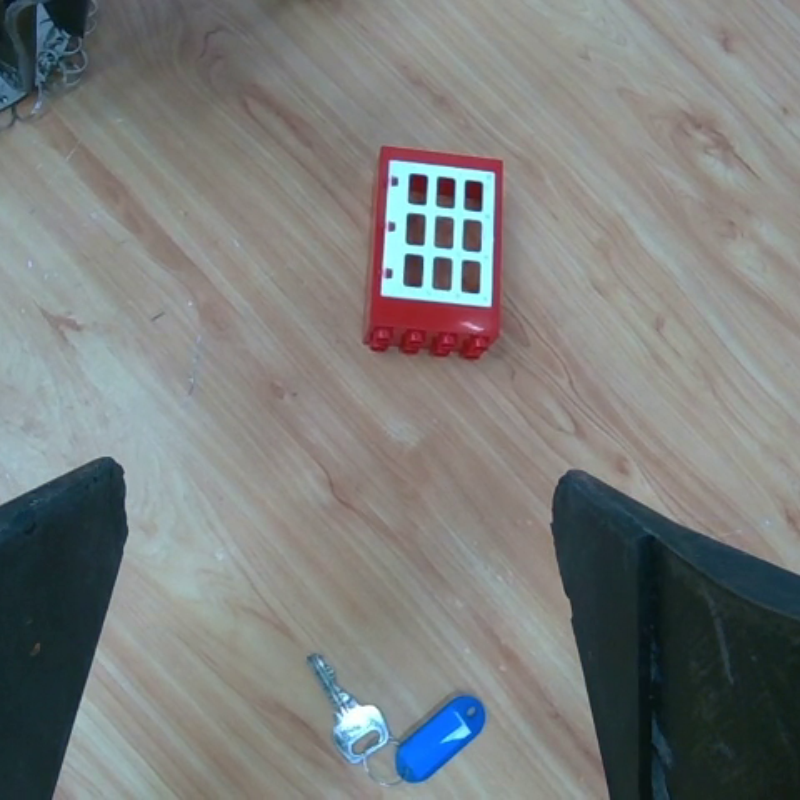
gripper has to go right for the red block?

yes

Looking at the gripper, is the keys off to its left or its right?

right

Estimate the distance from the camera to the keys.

32.6 cm

